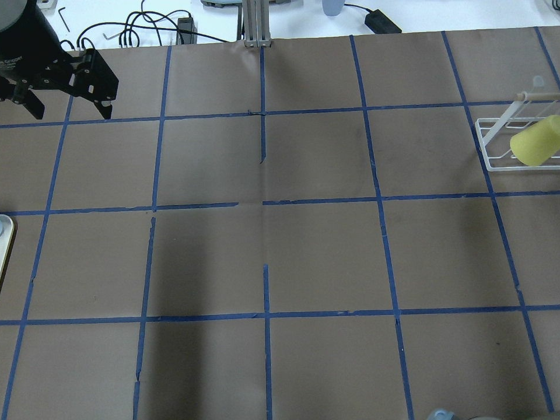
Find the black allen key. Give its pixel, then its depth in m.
(59, 10), 1.291 m
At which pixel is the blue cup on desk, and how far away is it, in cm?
(331, 7), 118.4 cm
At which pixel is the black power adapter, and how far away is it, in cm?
(375, 20), 117.2 cm
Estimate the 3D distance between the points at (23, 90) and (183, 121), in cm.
53.3
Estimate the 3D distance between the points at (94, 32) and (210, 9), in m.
0.36
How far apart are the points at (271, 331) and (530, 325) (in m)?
0.48
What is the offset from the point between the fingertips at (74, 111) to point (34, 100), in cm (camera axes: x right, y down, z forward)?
-4.4, -1.1, -1.7
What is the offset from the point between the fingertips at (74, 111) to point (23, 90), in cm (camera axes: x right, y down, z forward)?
-2.8, -0.7, -6.9
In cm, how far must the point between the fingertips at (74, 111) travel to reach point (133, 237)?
38.2
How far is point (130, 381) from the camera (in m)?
0.75
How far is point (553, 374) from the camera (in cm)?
71.7
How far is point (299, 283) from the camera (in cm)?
80.5
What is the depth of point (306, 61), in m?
1.04
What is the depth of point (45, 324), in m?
0.80
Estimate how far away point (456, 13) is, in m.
1.18
